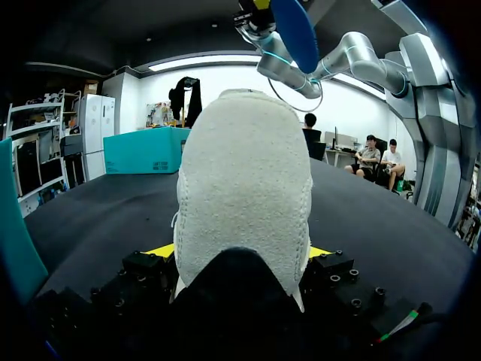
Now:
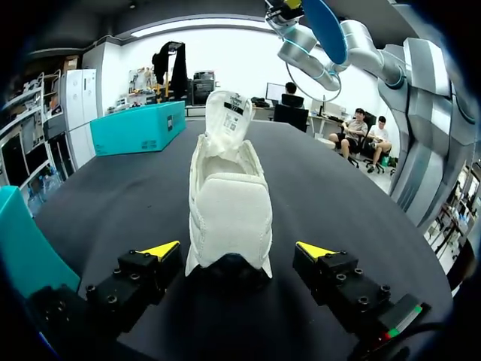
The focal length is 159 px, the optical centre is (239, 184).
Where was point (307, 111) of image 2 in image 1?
[324, 145]
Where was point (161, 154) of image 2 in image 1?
[172, 176]
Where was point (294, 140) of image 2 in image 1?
[312, 166]
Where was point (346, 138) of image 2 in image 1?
[360, 168]
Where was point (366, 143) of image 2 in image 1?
[380, 170]
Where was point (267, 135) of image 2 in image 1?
hidden
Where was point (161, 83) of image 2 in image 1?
[177, 119]
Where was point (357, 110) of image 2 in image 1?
[368, 138]
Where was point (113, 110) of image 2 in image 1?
hidden
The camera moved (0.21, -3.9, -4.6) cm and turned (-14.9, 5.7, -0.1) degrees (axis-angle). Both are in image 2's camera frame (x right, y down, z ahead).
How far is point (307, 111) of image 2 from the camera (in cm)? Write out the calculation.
Match in image 1: (324, 145)
Lens distortion: too large to triangulate
Estimated depth ≈ 173.8 cm
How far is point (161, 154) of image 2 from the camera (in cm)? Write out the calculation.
Match in image 1: (172, 176)
Lens distortion: too large to triangulate
Estimated depth ≈ 42.5 cm
